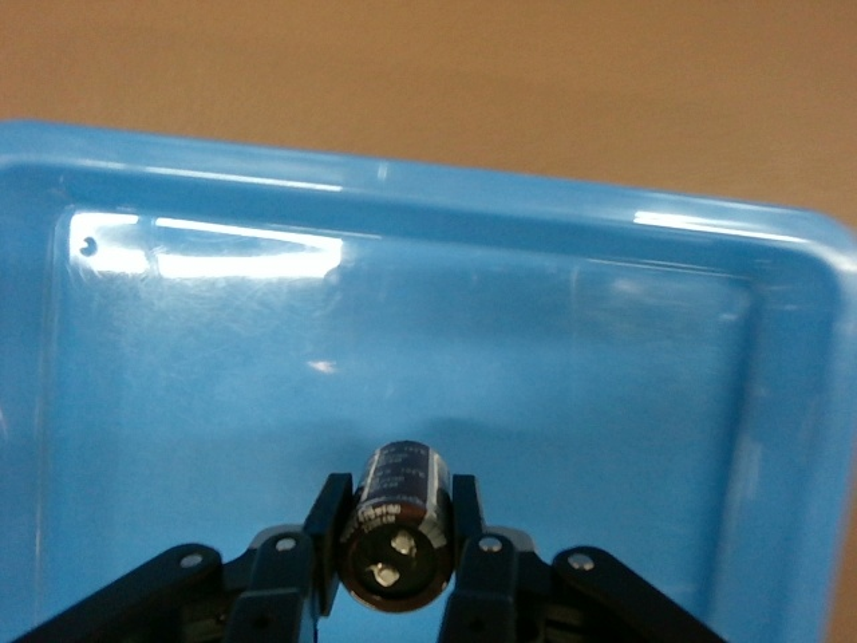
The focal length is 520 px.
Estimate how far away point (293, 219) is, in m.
0.194
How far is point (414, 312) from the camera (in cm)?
20.7
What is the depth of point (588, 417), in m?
0.214
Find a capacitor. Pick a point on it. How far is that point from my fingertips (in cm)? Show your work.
Where the fingertips would meet: at (400, 523), depth ≈ 16.4 cm
Capacitor: at (397, 535), depth ≈ 12.7 cm
Forward = object depth − fingertip depth = 12.7 − 16.4 = -3.7 cm
Right of the fingertips ≈ 0.2 cm
Down from the fingertips ≈ -1.1 cm
Total distance = √(forward² + right² + down²) = √((-3.7)² + 0.2² + (-1.1)²) = 3.9 cm
